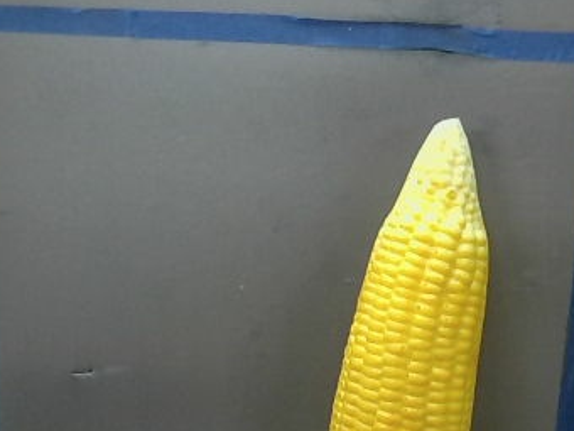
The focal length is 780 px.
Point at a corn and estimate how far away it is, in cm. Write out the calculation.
Location: (406, 391)
Opposite edges: (341, 373), (473, 394)
Apparent size = √((473 - 341)² + (394 - 373)²) = 134 px
Actual size ≈ 4.5 cm
Distance from the camera = focal length × actual size / apparent size = 780 × 4.5 / 134 = 26.2 cm
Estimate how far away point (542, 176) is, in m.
0.276
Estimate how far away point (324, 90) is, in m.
0.284
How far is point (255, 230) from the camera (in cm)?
29.8
